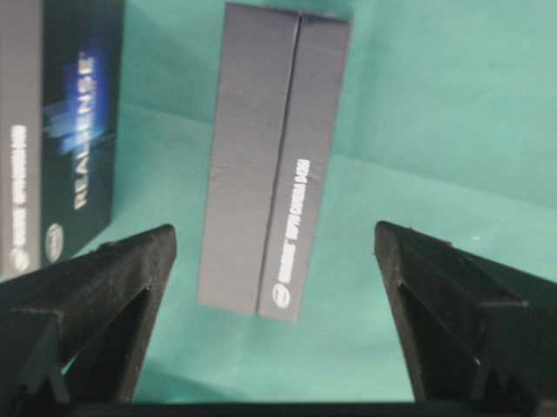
- direct distance the surface at 212,261–the surface at 504,115: 18.2 cm
- the surface at 212,261 distance from lens: 27.1 cm
- range to the surface at 98,121: 31.5 cm
- the surface at 33,252 / the surface at 365,159 distance: 18.9 cm
- camera range to the surface at 358,268: 36.1 cm
